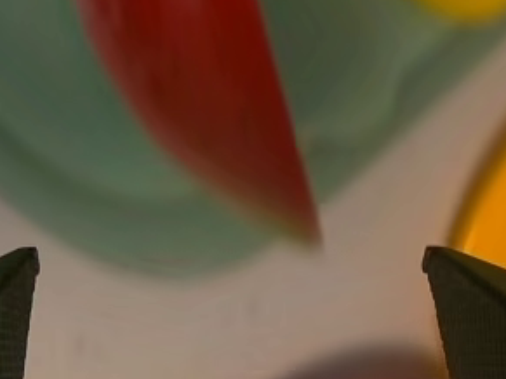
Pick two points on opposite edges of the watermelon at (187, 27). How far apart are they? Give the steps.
Physical span: about 5.5 cm
Endpoints: (97, 52), (260, 8)
Span in the image = sqrt((260 - 97)^2 + (52 - 8)^2) = 169 px
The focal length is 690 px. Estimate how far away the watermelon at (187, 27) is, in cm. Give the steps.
Depth = focal length * physical span / span in the image = 690 * 5.5 / 169 = 22.5 cm
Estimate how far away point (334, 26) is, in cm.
23.2
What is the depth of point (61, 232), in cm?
22.9
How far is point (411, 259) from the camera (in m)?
0.292
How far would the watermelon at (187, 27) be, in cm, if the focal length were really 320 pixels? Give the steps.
Depth = focal length * physical span / span in the image = 320 * 5.5 / 169 = 10.4 cm
